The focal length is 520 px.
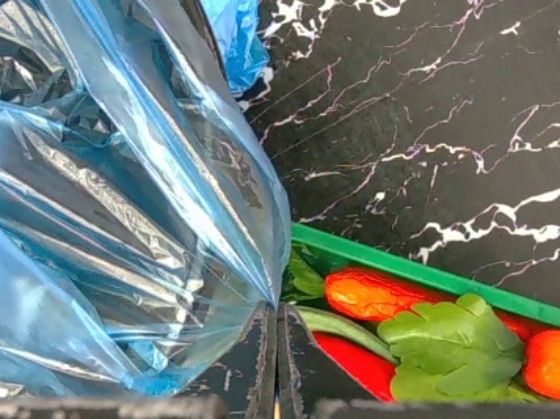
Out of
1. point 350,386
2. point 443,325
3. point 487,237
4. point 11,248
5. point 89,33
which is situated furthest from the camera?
point 487,237

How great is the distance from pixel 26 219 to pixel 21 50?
0.060 m

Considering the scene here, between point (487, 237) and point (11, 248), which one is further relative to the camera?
point (487, 237)

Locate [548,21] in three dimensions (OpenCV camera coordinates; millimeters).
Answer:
(208, -145, 404)

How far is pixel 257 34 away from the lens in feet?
1.394

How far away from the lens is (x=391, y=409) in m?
0.034

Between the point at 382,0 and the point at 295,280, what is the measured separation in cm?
23.3

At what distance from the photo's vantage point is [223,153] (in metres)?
0.161

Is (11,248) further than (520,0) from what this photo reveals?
No

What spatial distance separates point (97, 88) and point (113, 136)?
20 mm

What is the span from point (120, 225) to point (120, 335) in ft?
0.126

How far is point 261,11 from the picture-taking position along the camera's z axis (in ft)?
1.397

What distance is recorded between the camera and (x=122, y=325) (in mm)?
176

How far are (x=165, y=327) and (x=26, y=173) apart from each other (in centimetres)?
7.0

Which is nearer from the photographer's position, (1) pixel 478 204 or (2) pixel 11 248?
(2) pixel 11 248

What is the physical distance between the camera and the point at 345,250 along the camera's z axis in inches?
13.63

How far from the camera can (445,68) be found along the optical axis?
40.9 centimetres

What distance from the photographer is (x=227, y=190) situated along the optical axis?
0.158 m

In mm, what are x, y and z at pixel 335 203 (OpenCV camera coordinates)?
(44, -4, 411)

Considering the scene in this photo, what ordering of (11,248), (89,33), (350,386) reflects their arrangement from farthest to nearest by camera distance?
1. (11,248)
2. (89,33)
3. (350,386)

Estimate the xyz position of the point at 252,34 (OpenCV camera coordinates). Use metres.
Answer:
(-0.022, -0.138, 0.419)

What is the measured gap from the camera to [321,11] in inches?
16.59

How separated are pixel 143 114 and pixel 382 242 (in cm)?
28.2
